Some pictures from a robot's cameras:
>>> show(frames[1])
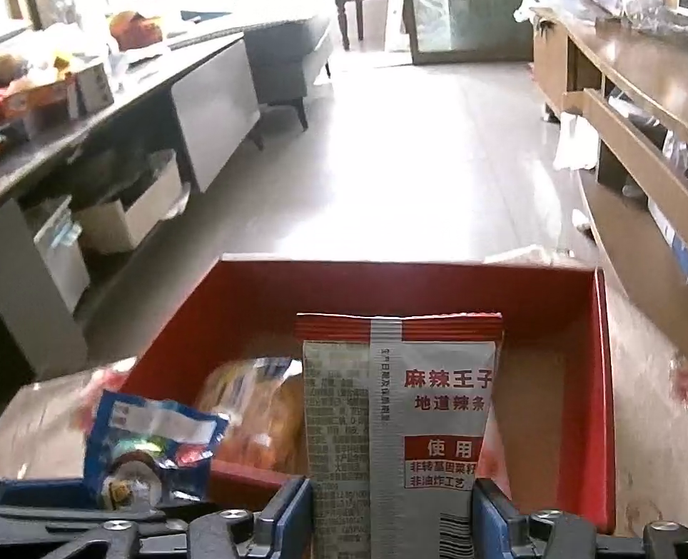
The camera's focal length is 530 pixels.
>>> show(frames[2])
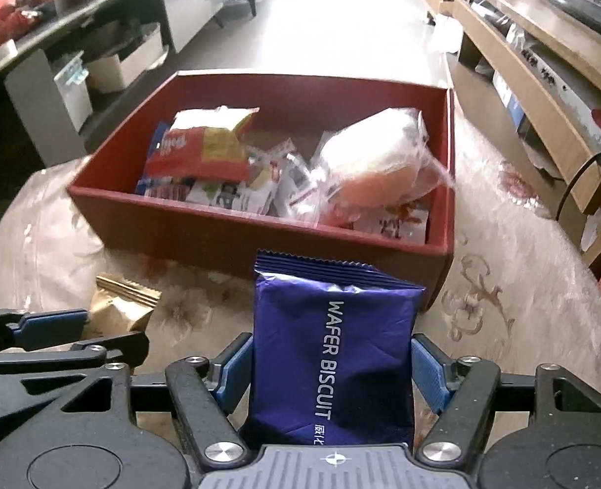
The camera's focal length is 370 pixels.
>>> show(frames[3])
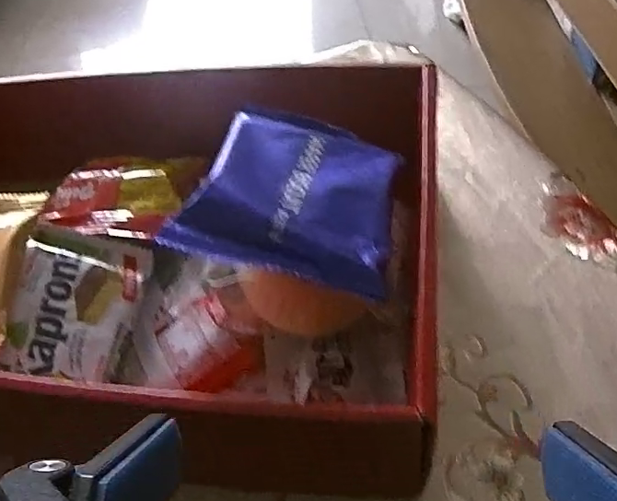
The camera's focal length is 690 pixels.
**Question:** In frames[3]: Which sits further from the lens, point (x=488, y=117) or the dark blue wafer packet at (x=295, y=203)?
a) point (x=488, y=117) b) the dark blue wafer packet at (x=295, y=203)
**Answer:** a

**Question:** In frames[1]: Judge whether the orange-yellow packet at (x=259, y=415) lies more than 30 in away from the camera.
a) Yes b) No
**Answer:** b

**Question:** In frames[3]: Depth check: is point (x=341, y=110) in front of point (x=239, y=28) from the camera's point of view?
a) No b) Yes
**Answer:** b

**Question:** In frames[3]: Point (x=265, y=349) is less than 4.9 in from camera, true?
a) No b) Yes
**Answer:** a

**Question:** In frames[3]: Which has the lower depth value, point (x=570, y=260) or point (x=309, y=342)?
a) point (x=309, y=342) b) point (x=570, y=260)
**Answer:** a

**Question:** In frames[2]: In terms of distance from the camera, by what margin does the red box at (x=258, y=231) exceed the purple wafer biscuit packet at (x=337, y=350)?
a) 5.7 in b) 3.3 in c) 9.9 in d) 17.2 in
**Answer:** b

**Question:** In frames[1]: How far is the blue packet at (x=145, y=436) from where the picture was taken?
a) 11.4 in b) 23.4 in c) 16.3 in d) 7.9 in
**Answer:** d

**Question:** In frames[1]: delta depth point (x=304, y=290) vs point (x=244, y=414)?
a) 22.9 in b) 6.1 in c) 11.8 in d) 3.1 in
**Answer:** d

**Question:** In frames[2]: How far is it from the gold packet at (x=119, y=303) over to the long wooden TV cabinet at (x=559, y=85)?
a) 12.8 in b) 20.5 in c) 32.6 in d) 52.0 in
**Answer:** b

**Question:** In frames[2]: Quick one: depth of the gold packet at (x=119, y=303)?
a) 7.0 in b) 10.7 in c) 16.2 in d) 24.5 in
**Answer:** a

